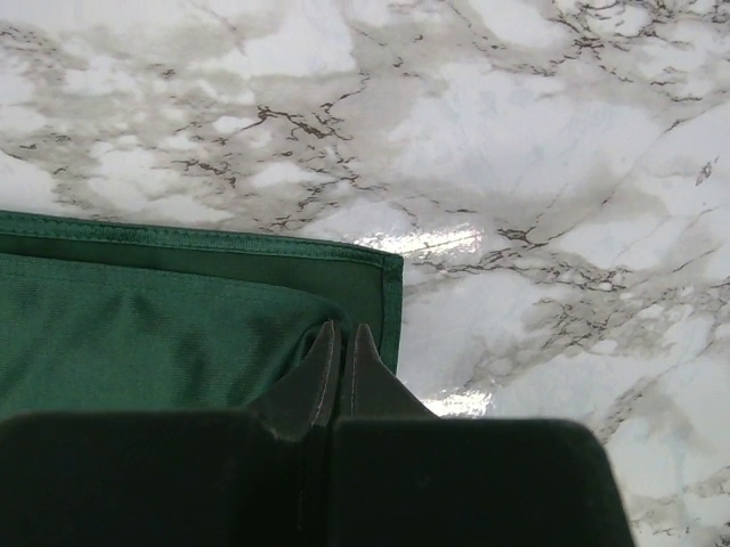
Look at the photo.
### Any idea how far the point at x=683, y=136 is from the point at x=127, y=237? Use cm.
about 25 centimetres

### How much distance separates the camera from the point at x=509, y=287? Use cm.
about 20 centimetres

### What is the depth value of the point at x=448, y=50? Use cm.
about 18 centimetres

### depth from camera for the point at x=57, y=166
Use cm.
about 16 centimetres

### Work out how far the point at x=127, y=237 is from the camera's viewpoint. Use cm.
about 16 centimetres

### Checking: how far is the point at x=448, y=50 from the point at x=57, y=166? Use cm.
about 16 centimetres

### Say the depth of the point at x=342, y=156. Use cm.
about 18 centimetres

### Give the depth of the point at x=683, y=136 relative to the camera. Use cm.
about 21 centimetres

